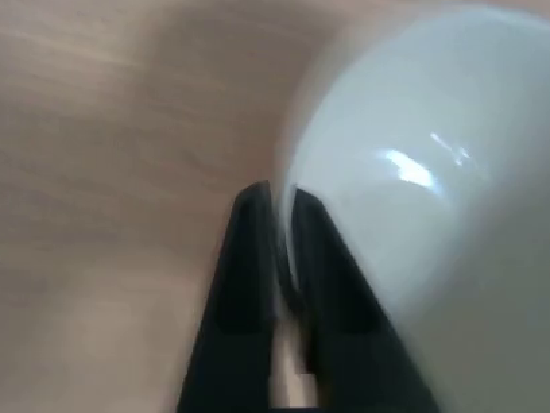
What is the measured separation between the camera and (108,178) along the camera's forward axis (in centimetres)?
14.0

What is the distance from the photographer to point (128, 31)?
0.160 meters

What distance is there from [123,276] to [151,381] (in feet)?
0.108

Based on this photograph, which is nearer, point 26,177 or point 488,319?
point 26,177

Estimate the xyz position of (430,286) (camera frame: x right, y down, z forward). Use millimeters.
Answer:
(62, 32, 179)

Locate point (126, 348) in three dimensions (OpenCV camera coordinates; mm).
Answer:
(-44, 42, 126)

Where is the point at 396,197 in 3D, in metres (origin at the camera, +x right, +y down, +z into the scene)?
(0.048, -0.003, 0.178)

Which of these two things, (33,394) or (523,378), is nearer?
(33,394)

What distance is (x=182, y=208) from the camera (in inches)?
5.78

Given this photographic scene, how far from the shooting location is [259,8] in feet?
0.620

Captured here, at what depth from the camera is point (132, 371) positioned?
126 millimetres

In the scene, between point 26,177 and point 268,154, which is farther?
point 268,154

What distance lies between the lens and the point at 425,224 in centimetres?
18.1

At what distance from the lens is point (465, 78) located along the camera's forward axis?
0.156 m

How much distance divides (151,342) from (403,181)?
0.371 ft

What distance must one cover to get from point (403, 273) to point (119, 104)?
124mm

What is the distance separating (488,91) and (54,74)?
0.149m

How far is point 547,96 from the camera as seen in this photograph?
15.8cm

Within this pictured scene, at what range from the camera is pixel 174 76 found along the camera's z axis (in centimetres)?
16.2

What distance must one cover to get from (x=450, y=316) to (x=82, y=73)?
16.3cm

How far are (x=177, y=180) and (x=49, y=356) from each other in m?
0.067
